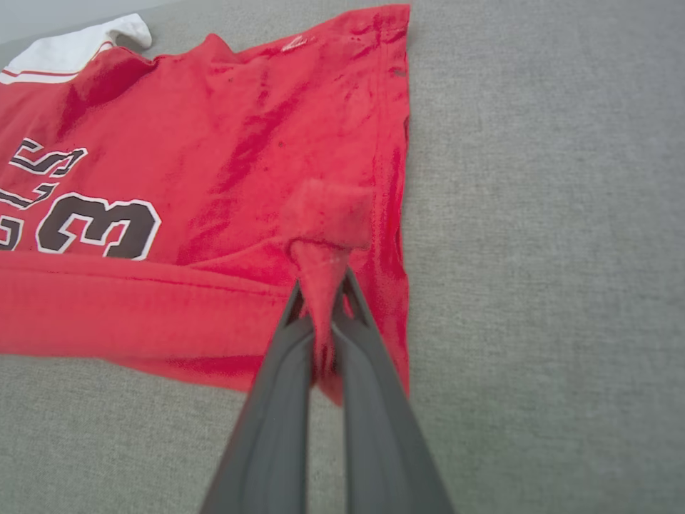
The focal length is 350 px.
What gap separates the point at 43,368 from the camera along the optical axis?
0.550 feet

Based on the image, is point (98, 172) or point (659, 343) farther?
point (98, 172)

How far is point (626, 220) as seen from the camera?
0.16 metres

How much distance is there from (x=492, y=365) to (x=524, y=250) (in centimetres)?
5.3

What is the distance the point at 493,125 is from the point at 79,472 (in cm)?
26.7

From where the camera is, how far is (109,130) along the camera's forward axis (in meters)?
0.24

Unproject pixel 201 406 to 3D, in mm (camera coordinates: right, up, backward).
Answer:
(-63, -66, -150)

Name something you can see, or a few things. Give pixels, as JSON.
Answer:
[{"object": "taut red band", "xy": [46, 299]}]

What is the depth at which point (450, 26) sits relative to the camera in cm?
24.0

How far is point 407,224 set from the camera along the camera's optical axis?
0.17 m

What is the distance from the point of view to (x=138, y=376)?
0.521 ft

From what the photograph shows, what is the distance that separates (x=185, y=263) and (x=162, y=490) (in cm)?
10.2

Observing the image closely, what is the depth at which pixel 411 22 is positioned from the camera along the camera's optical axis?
0.25 meters

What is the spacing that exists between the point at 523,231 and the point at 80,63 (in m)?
0.37

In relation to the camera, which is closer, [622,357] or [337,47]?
[622,357]

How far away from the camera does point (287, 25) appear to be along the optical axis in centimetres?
27.4

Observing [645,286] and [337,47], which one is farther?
[337,47]

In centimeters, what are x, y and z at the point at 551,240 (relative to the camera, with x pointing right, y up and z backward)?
(9.2, 0.8, -15.8)
